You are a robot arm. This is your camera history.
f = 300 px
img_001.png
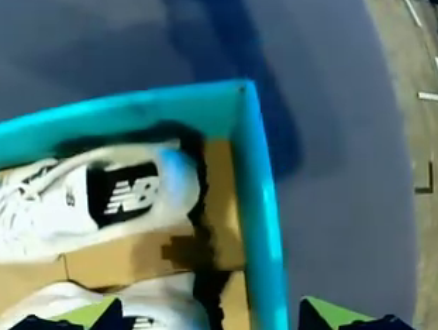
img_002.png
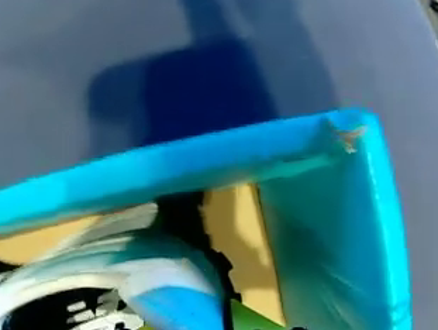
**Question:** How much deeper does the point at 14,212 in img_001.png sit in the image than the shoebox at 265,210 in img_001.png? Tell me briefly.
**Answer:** Looks like 39 mm.

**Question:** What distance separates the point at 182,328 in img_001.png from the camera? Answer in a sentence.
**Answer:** That's 209 mm.

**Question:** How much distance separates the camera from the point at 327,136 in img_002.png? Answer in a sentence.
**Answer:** The point at 327,136 in img_002.png sits about 67 mm away.

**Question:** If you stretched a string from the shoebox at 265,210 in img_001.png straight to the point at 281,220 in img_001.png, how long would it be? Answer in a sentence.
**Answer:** My estimate is 146 mm.

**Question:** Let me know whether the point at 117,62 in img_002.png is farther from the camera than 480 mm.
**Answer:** no

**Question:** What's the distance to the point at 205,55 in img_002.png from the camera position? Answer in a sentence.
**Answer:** Its depth is about 211 mm.

